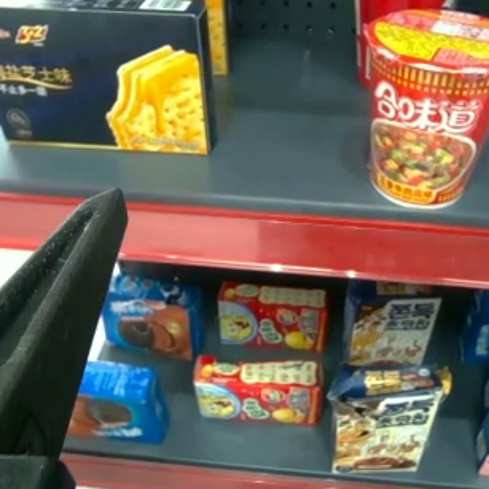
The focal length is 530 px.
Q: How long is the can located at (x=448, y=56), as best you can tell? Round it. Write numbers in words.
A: Twelve centimetres
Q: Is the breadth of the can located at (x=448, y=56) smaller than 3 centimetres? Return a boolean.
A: False
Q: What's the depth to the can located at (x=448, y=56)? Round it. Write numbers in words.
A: Twenty-eight centimetres
